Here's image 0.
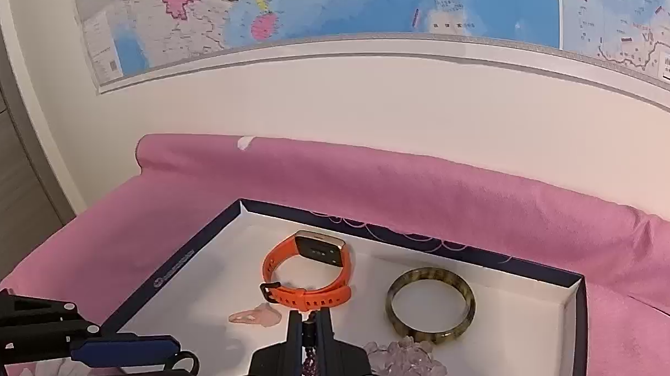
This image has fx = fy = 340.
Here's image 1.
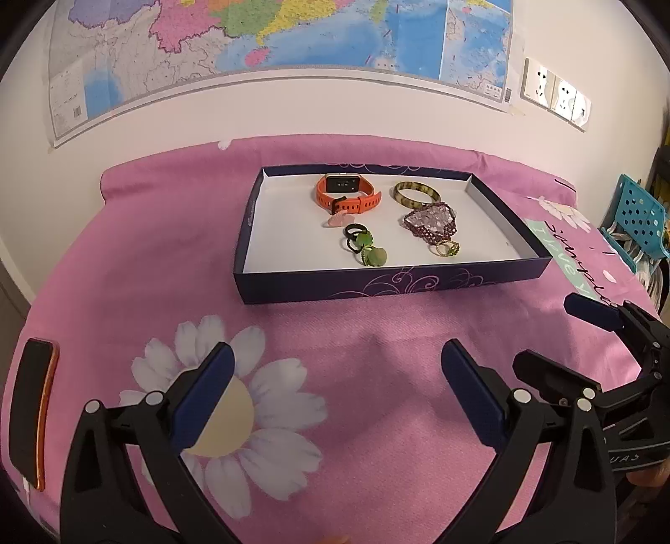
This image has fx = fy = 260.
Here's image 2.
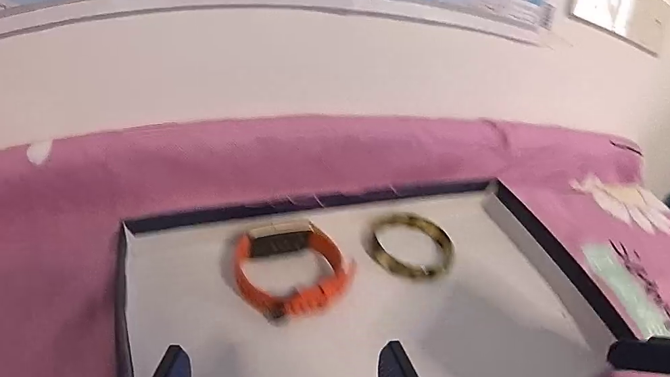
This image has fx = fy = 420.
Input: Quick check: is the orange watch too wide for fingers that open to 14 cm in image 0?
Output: nope
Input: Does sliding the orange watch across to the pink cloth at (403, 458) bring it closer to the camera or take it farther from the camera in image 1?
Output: closer
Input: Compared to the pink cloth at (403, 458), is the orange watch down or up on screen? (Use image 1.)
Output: up
